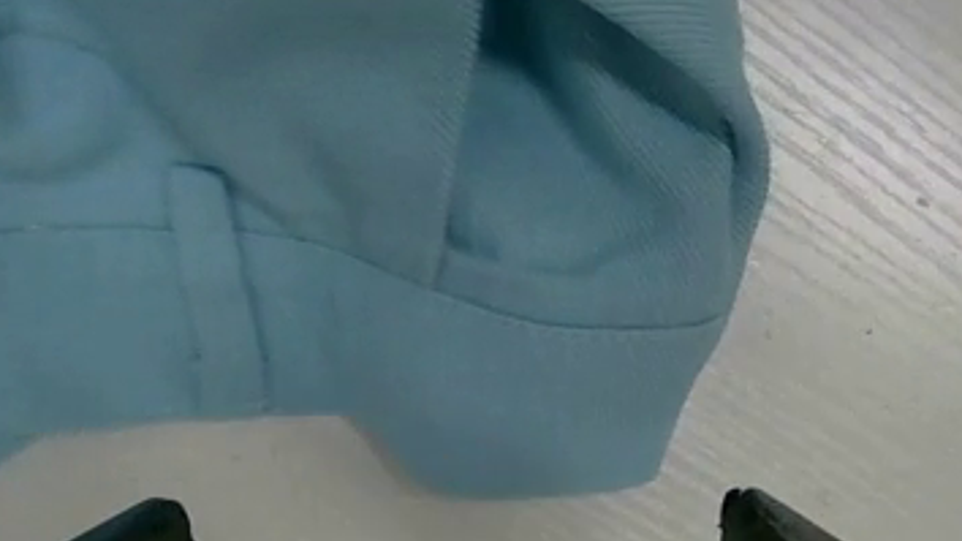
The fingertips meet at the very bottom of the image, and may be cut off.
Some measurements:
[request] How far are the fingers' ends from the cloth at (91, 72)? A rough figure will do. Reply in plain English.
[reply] That's about 11 cm.
